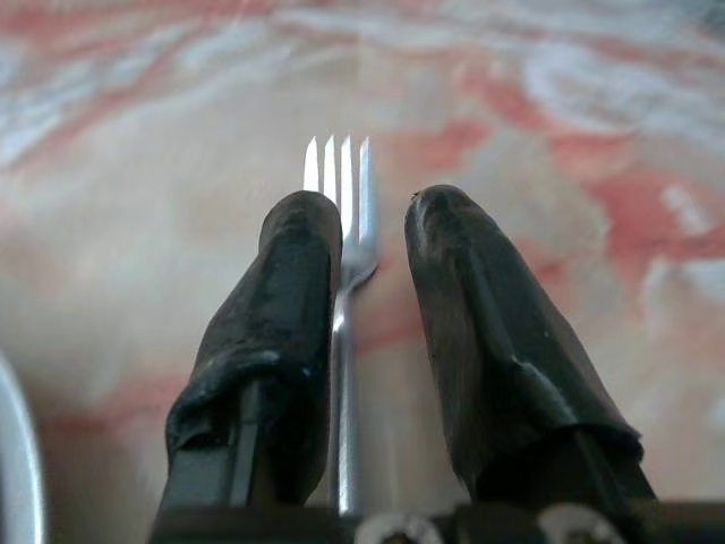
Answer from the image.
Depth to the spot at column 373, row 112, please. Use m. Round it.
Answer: Roughly 0.20 metres from the viewpoint.
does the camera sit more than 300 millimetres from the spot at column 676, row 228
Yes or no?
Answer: No
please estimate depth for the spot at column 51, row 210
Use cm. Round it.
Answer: Roughly 16 centimetres.
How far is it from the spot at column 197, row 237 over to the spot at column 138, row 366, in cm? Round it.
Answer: roughly 5 centimetres
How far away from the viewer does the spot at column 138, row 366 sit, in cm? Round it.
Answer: 12 centimetres from the camera.
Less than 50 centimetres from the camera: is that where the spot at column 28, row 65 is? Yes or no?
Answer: Yes
